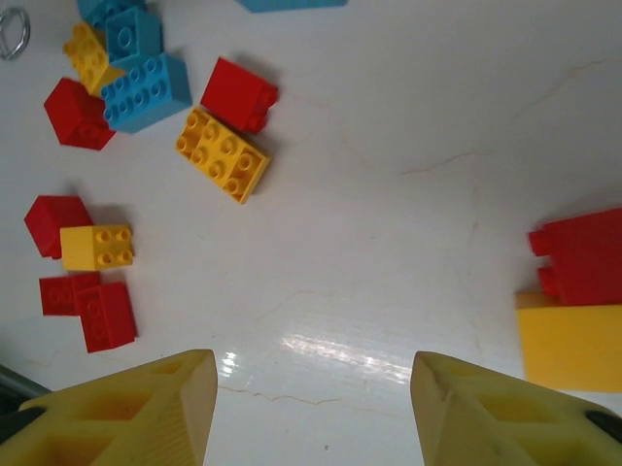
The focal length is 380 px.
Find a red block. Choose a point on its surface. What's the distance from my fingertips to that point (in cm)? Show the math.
Where the fingertips would meet: at (314, 369), depth ≈ 9.4 cm
Red block: at (238, 97), depth ≈ 22.3 cm
Ahead = object depth - fingertip depth = 22.3 - 9.4 = 12.9 cm
Right of the fingertips ≈ -4.3 cm
Down from the fingertips ≈ -11.3 cm
Distance = √(ahead² + right² + down²) = √(12.9² + (-4.3)² + (-11.3)²) = 17.7 cm
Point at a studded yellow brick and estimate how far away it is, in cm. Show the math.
Position in the image: (85, 49)
Opposite edges: (74, 26), (108, 83)
Size in pixels = √((108 - 74)² + (83 - 26)²) = 66 px
Physical size ≈ 4.8 cm
Distance from the camera = focal length × physical size / size in pixels = 380 × 4.8 / 66 = 27.6 cm
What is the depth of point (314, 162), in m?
0.219
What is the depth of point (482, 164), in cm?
17.9
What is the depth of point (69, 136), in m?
0.275
